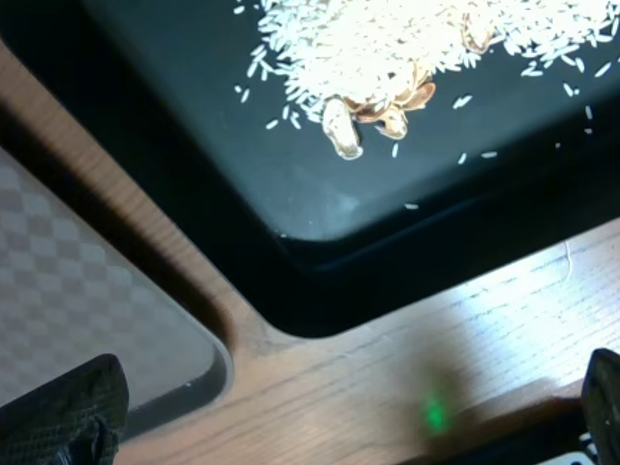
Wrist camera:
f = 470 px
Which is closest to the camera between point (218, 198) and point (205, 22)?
Point (205, 22)
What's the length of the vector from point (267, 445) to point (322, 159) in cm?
24 centimeters
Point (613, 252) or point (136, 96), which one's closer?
Point (136, 96)
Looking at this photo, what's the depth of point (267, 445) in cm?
35 centimeters
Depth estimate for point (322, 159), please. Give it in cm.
21 centimeters
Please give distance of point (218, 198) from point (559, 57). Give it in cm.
15 centimeters
